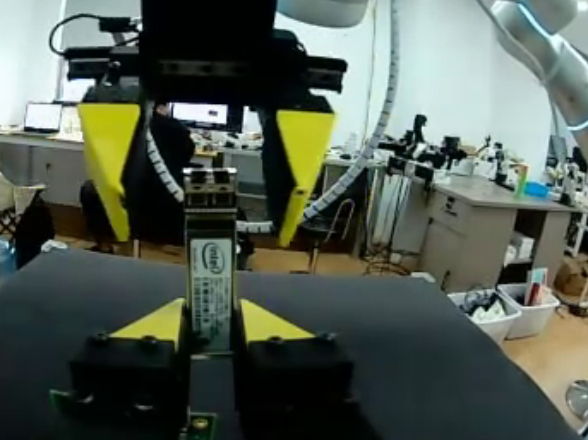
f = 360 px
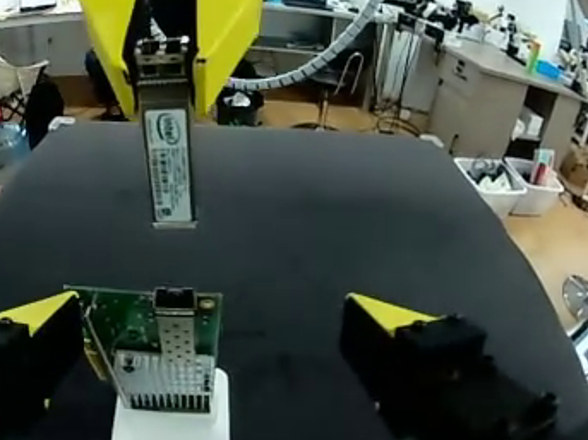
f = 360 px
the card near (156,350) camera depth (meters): 0.16
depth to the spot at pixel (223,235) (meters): 0.38
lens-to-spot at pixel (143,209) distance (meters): 0.38
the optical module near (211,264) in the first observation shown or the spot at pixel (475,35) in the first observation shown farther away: spot at pixel (475,35) in the first observation shown
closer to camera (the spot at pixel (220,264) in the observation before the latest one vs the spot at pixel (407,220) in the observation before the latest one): spot at pixel (220,264) in the observation before the latest one
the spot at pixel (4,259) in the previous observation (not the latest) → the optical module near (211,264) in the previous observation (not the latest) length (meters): 1.50
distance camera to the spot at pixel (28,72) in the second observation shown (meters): 1.46
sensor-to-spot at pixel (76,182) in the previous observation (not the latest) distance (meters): 2.64
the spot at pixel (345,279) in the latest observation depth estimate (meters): 0.36
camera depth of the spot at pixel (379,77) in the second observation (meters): 2.48
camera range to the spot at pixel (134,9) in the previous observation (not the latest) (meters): 2.37
